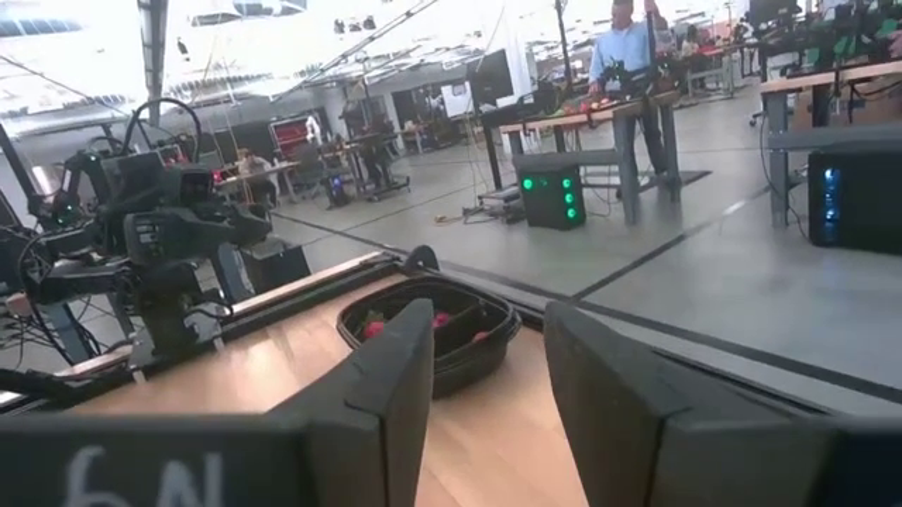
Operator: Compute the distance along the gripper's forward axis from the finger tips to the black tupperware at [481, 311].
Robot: roughly 0.367 m
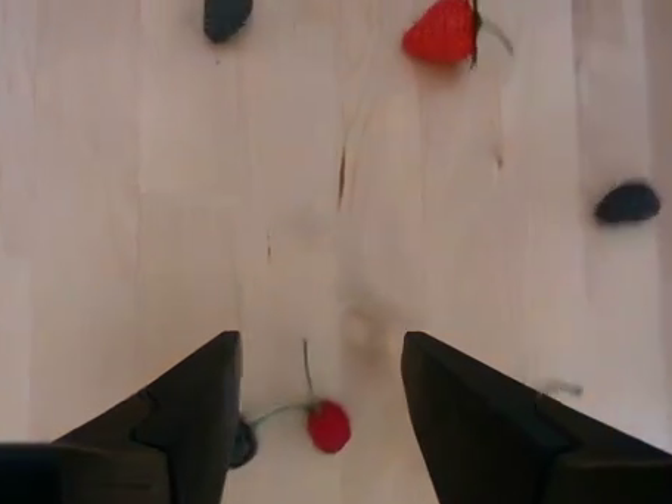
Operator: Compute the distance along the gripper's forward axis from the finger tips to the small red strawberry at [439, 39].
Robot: roughly 0.162 m
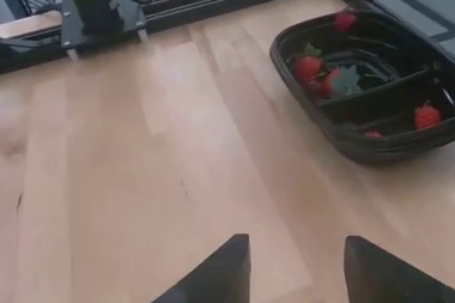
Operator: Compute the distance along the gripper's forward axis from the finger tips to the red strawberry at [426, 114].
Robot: roughly 0.292 m
